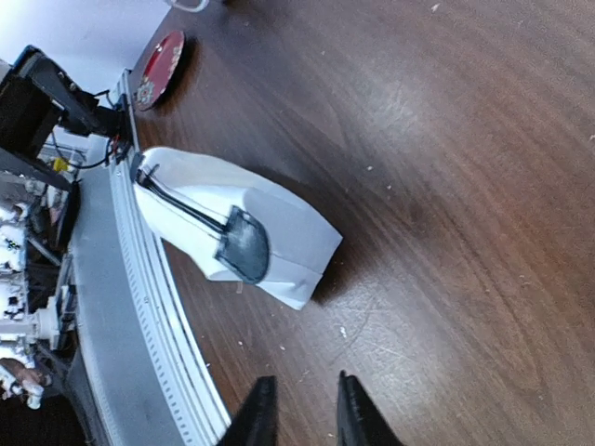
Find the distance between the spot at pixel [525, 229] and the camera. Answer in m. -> 0.159 m
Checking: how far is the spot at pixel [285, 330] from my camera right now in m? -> 0.261 m
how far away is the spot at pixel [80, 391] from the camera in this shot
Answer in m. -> 0.743 m
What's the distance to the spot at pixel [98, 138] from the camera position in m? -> 0.713 m
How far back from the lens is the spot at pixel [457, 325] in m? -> 0.178 m
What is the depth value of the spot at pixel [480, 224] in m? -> 0.177 m
